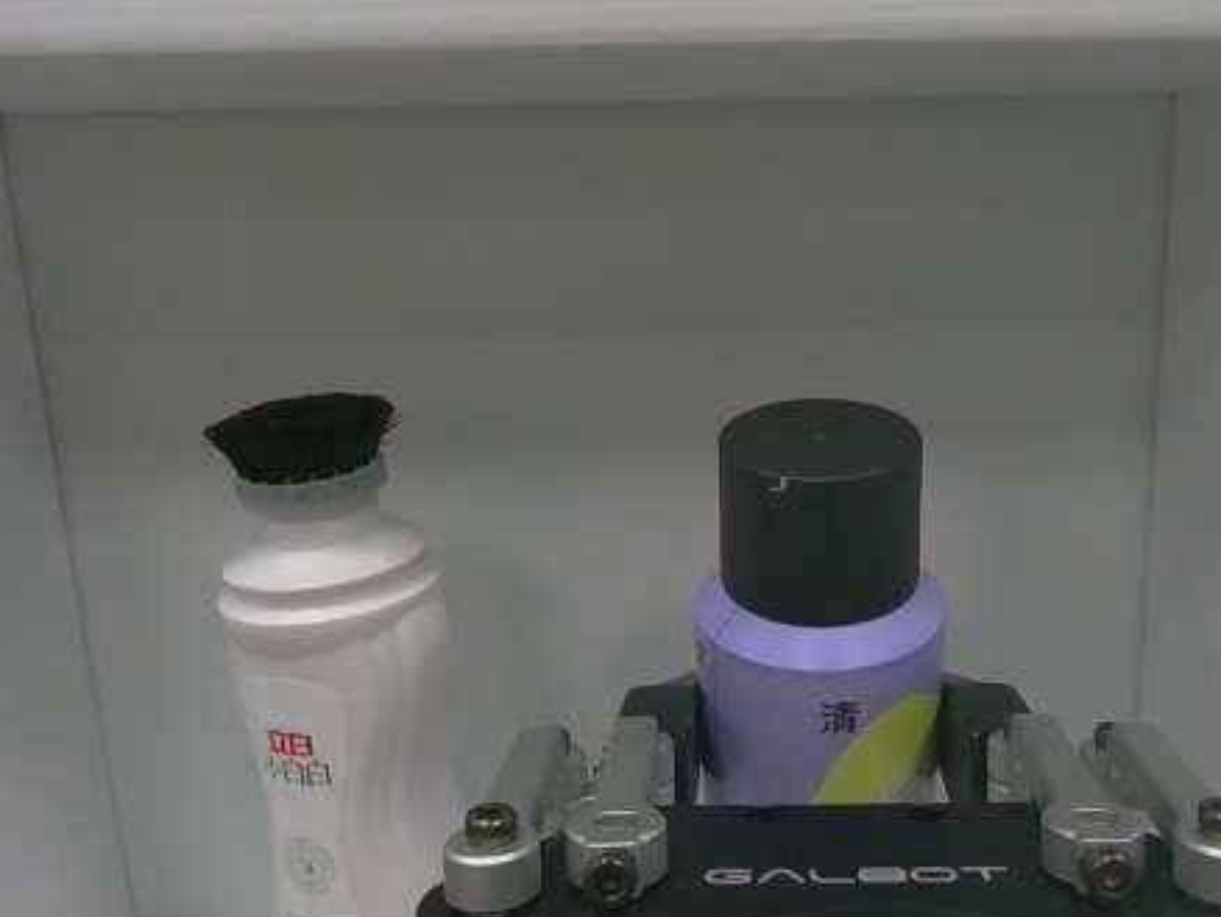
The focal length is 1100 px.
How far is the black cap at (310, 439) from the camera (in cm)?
19.4
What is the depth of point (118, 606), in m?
0.274
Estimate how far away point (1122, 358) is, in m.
0.274
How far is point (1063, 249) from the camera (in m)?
0.267
